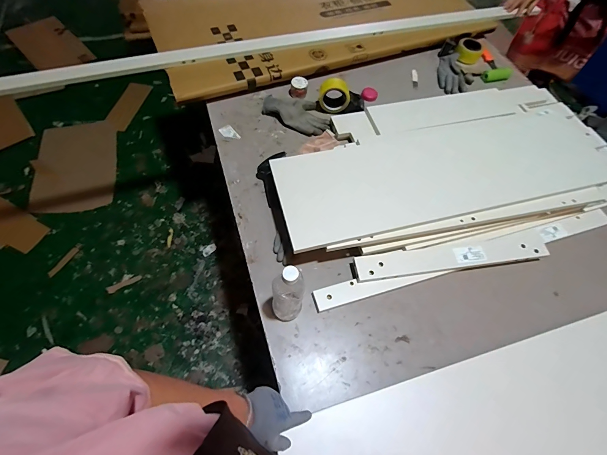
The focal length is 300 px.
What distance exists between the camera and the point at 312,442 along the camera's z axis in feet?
1.892

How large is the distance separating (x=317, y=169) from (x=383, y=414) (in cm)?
58.5

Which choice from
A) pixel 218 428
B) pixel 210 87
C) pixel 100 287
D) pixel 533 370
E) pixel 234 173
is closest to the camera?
pixel 218 428

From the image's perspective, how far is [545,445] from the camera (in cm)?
60.5

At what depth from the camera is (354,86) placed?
108.7cm

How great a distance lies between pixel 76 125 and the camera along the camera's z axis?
190.6cm

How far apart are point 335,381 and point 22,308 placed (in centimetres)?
153.7

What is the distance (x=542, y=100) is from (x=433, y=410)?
1078 millimetres

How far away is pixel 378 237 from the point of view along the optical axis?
0.716m

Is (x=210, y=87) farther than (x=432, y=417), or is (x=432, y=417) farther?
(x=210, y=87)

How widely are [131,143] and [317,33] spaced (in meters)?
1.323

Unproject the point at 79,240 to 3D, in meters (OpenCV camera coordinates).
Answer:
(-1.156, 0.070, 1.569)

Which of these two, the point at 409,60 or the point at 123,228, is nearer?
the point at 409,60

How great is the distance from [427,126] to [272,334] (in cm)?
75.4

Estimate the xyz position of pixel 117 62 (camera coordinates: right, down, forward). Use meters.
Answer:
(-0.597, -0.527, 0.975)

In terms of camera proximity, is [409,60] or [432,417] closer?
[432,417]

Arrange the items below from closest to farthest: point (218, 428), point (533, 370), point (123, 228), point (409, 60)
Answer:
point (218, 428) → point (533, 370) → point (409, 60) → point (123, 228)

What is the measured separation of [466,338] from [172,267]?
1.308 meters

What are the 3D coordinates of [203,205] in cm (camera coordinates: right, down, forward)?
(-55.2, -12.3, 168.3)

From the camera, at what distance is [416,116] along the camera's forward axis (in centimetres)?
95.5

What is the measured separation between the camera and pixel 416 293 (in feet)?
2.427

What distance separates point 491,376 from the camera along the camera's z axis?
2.134 feet

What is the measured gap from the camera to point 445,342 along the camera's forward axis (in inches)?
27.00
